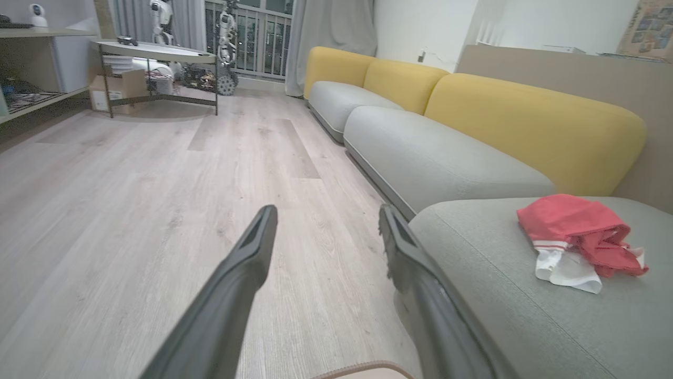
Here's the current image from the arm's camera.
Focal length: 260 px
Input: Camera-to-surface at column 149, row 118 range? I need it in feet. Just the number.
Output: 5.8
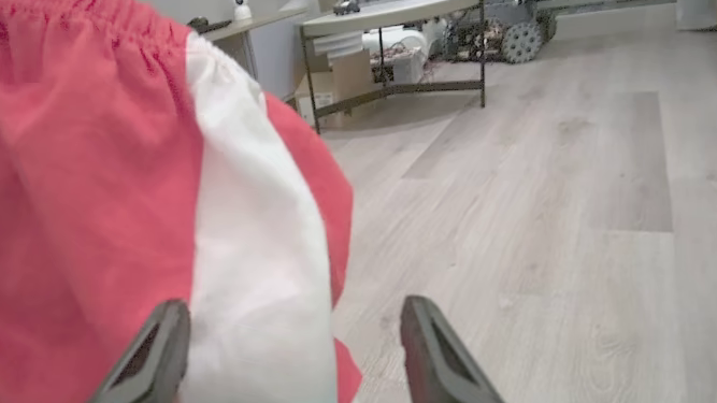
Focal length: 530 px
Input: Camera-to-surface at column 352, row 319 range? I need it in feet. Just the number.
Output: 3.5
